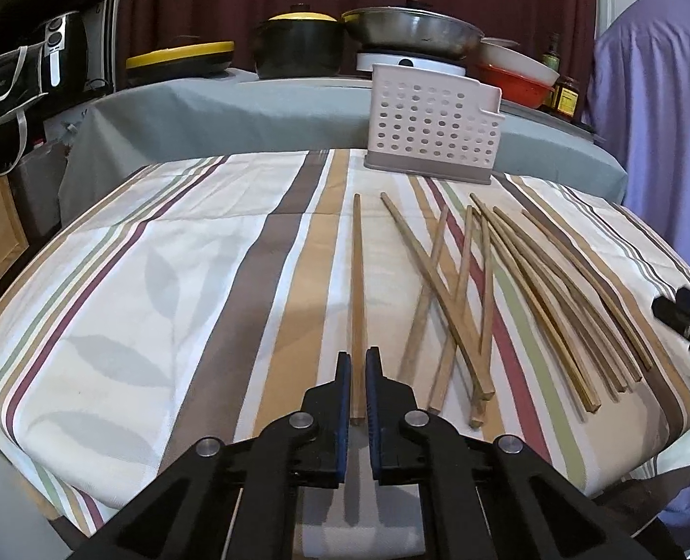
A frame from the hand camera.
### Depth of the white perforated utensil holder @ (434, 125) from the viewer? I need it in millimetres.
339 mm

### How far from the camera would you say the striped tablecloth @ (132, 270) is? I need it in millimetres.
195 mm

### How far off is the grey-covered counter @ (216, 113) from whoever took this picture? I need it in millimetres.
474 mm

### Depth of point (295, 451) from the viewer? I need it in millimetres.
66 mm

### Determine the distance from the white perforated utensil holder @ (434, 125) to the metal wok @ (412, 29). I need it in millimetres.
300 mm

